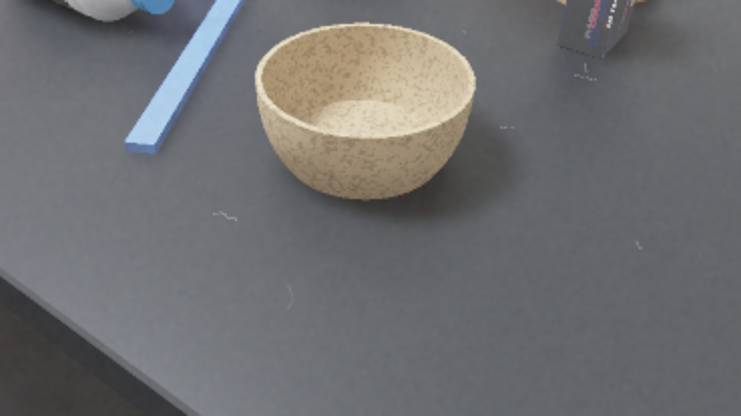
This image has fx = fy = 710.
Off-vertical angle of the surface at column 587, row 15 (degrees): 0
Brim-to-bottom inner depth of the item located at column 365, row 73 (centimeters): 4.0
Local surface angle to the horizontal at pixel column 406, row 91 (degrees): 68
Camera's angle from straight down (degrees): 48
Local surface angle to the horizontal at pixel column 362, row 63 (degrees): 78
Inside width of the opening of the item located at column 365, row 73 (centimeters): 9.8
